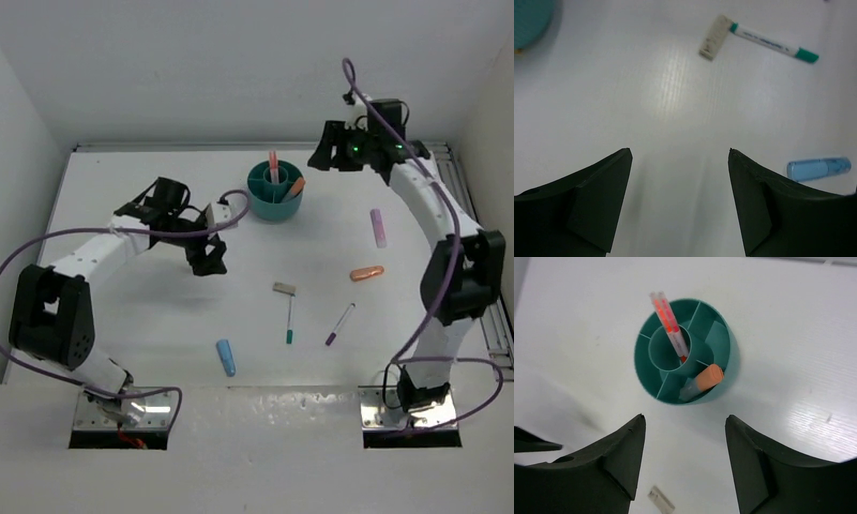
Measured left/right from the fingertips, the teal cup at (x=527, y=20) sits 6.2 inches to the left.
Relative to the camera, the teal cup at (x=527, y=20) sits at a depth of 8.5 inches.
